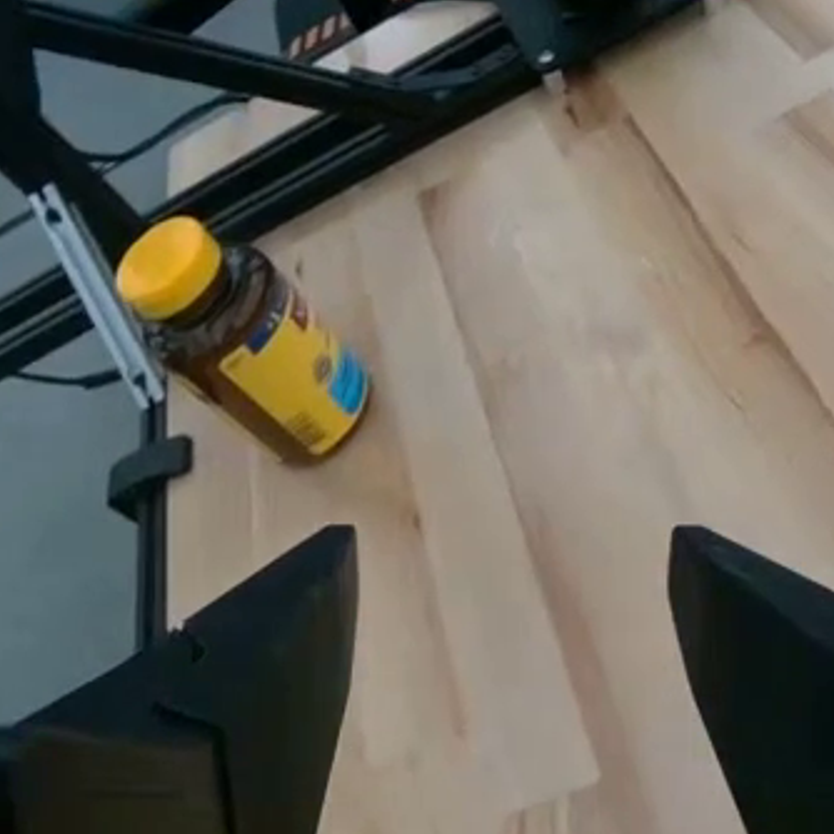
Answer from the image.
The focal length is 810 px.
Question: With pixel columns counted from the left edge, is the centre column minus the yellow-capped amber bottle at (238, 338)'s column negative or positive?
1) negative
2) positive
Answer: 2) positive

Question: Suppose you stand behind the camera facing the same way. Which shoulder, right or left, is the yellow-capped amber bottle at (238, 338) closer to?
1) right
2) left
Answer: 2) left

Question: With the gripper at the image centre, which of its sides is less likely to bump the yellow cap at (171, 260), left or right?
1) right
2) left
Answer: 1) right

